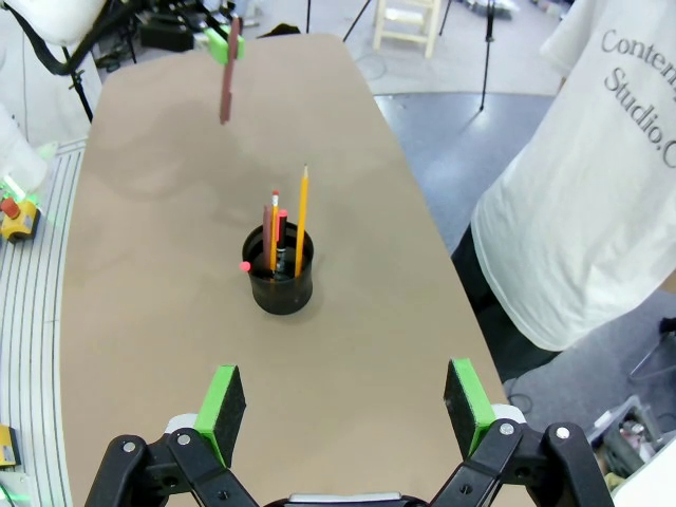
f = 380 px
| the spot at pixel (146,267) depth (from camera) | 0.521 meters |
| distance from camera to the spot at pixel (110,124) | 0.668 meters |
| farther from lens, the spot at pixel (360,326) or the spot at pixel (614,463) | the spot at pixel (614,463) |
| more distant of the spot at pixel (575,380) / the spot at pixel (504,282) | the spot at pixel (575,380) |
